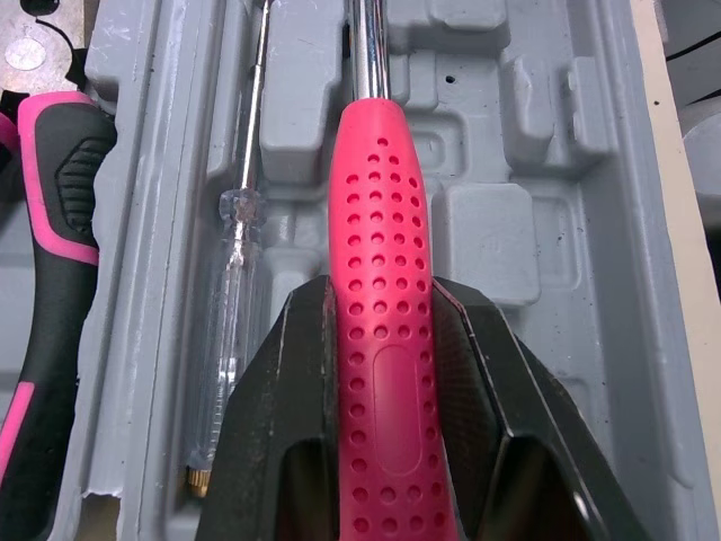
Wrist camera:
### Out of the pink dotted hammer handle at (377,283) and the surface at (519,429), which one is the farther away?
The pink dotted hammer handle at (377,283)

